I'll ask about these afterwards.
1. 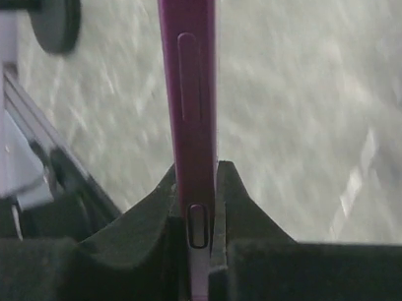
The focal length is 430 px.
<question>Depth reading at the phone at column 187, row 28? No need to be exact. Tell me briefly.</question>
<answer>It's about 0.06 metres away.</answer>
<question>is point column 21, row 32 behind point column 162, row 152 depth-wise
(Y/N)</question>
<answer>Y</answer>
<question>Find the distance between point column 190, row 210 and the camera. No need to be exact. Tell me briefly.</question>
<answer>The camera is 0.10 metres from point column 190, row 210.</answer>
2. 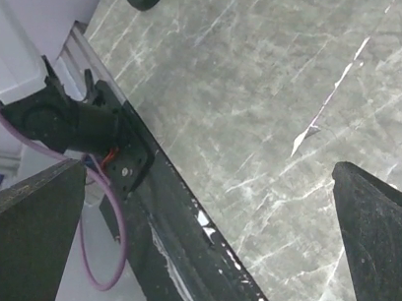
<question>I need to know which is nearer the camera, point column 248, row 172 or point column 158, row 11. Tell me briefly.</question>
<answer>That's point column 248, row 172.</answer>
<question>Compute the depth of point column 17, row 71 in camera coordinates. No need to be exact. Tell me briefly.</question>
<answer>Point column 17, row 71 sits about 0.44 metres away.</answer>
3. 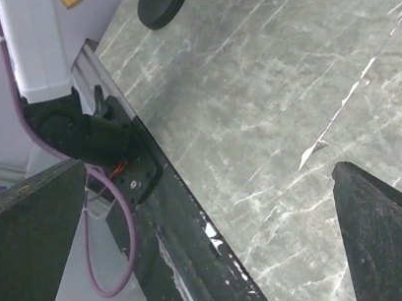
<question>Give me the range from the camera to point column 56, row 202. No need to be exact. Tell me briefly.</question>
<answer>It's about 0.13 metres away.</answer>
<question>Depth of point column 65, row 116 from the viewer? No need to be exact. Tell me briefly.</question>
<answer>Approximately 0.49 metres.</answer>
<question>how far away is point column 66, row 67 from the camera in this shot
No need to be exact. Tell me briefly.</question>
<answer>0.47 metres from the camera.</answer>
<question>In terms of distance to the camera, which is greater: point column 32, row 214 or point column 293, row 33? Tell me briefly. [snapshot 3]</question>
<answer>It would be point column 293, row 33.</answer>
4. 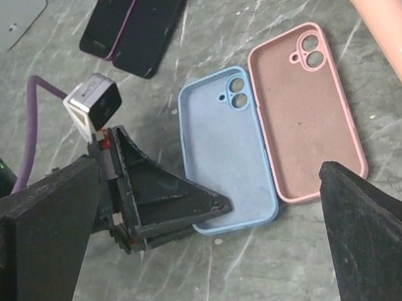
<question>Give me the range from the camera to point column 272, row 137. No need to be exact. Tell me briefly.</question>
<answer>Looks like 0.38 metres.</answer>
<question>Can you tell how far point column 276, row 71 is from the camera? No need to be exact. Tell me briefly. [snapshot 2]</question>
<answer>0.38 metres or so.</answer>
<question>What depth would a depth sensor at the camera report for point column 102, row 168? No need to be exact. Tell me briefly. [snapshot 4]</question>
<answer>0.36 metres from the camera.</answer>
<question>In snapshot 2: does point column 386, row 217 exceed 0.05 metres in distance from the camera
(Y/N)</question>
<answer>Y</answer>
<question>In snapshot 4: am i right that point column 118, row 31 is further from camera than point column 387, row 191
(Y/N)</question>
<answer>Y</answer>
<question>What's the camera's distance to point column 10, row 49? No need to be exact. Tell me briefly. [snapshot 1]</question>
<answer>0.63 metres or so.</answer>
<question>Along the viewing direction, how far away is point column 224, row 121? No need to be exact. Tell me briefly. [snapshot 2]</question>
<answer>Maybe 0.42 metres.</answer>
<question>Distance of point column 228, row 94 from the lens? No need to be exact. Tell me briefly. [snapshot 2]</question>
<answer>Close to 0.42 metres.</answer>
